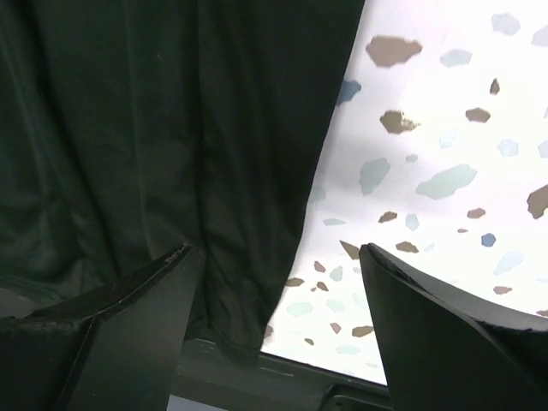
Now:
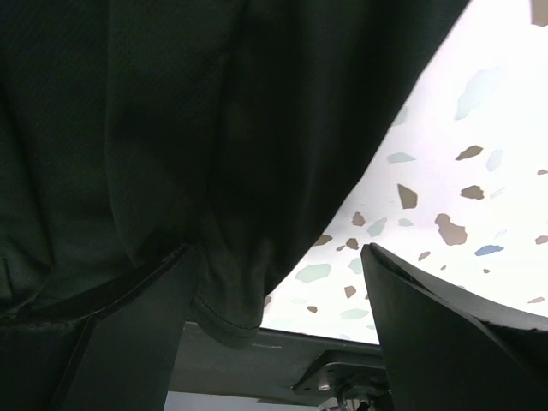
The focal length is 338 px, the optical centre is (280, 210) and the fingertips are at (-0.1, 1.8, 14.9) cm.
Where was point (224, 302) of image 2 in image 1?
[230, 327]
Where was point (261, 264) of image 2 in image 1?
[250, 298]
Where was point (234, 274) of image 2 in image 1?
[235, 304]
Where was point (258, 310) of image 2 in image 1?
[254, 334]
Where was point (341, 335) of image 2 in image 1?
[344, 370]
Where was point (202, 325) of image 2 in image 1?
[218, 345]
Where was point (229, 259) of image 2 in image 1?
[230, 292]
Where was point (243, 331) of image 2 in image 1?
[245, 351]
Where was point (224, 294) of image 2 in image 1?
[230, 320]
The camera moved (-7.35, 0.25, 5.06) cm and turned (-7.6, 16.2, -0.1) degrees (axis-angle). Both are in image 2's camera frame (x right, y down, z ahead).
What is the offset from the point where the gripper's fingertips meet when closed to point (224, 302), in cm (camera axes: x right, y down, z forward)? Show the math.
Match in image 1: (230, 327)
Lens distortion: small
With the camera's turn undone = (230, 327) rotated by (7.6, -16.2, 0.1) degrees = (129, 286)
Disparity in x = 129 - 224 = -95 px
Pixels from centre = 129 - 280 = -151 px
Depth = (focal length * move right - pixels from centre * move ahead) / disparity = (338 * (-7.35) - (-151) * 5.06) / (-95) = (-2484.3 - (-764.06)) / (-95) = -1720.24 / (-95) = 18.1 cm
Right of the camera = (x - centre x) * depth / focal length = (224 - 280) * 18.1 / 338 = -3.0 cm
Down from the camera = (y - centre y) * depth / focal length = (302 - 210) * 18.1 / 338 = 4.9 cm
Offset = (right, down, depth) - fingertips = (-3.0, 4.9, 18.1) - (-0.1, 1.8, 14.9) = (-2.9, 3.1, 3.2) cm
Between the fingers? no
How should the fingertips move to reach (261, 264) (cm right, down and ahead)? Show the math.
Match in image 1: (250, 298)
Lens distortion: small
With the camera's turn undone = (250, 298) rotated by (7.6, -16.2, 0.1) degrees = (150, 255)
Disparity in x = 150 - 261 = -111 px
Pixels from centre = 150 - 280 = -130 px
Depth = (focal length * move right - pixels from centre * move ahead) / disparity = (338 * (-7.35) - (-130) * 5.06) / (-111) = (-2484.3 - (-657.8)) / (-111) = -1826.5 / (-111) = 16.5 cm
Right of the camera = (x - centre x) * depth / focal length = (261 - 280) * 16.5 / 338 = -0.9 cm
Down from the camera = (y - centre y) * depth / focal length = (264 - 210) * 16.5 / 338 = 2.6 cm
Offset = (right, down, depth) - fingertips = (-0.9, 2.6, 16.5) - (-0.1, 1.8, 14.9) = (-0.8, 0.8, 1.6) cm
Between the fingers? maybe
